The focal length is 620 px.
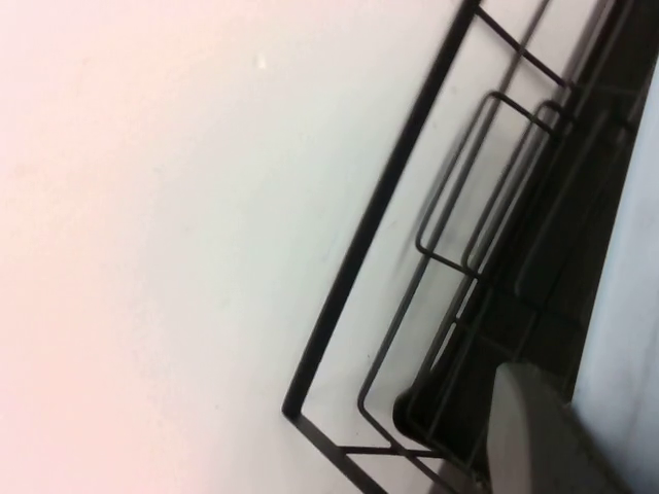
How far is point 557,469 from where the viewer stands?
77mm

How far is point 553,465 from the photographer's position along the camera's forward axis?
78 millimetres

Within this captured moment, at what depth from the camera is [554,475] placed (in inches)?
2.98
